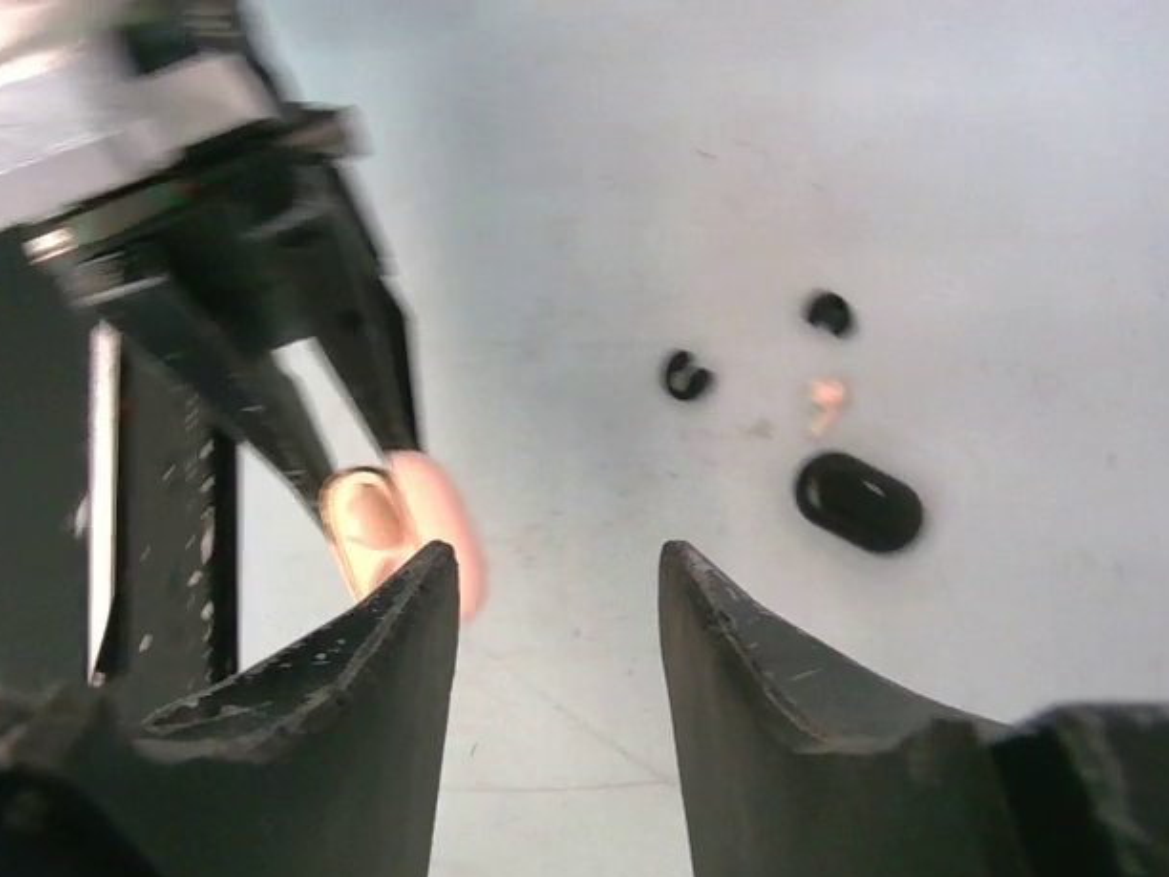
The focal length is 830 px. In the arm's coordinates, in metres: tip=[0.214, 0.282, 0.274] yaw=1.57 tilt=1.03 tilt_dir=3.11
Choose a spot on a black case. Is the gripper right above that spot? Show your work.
Black case: pixel (856, 501)
Spot straight below the gripper: (542, 574)
Gap right in the picture: about 0.154 m
Gap up in the picture: about 0.033 m
Picture right, in the arm's axes = (cos(yaw), sin(yaw)) = (cos(1.57), sin(1.57)) = (0.001, 1.000)
Picture up, in the arm's axes = (-sin(yaw), cos(yaw)) = (-1.000, 0.001)
Move = gap right * picture right + gap up * picture up = 0.154 * (0.001, 1.000) + 0.033 * (-1.000, 0.001) = (-0.033, 0.154) m
New position = tip + move = (0.214, 0.282) + (-0.033, 0.154) = (0.181, 0.436) m
Distance to move = sqrt((-0.033)^2 + 0.154^2) = 0.157 m
Lined up (within 0.02 m)? 0.157 >= 0.02, so no
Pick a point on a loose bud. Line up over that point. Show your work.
Loose bud: pixel (826, 398)
Spot straight below the gripper: (542, 574)
Gap right in the picture: about 0.149 m
Gap up in the picture: about 0.089 m
Picture right, in the arm's axes = (cos(yaw), sin(yaw)) = (cos(1.57), sin(1.57)) = (0.001, 1.000)
Picture up, in the arm's axes = (-sin(yaw), cos(yaw)) = (-1.000, 0.001)
Move = gap right * picture right + gap up * picture up = 0.149 * (0.001, 1.000) + 0.089 * (-1.000, 0.001) = (-0.089, 0.149) m
New position = tip + move = (0.214, 0.282) + (-0.089, 0.149) = (0.125, 0.431) m
Distance to move = sqrt((-0.089)^2 + 0.149^2) = 0.174 m
Already lined up (within 0.02 m)? 0.174 >= 0.02, so no
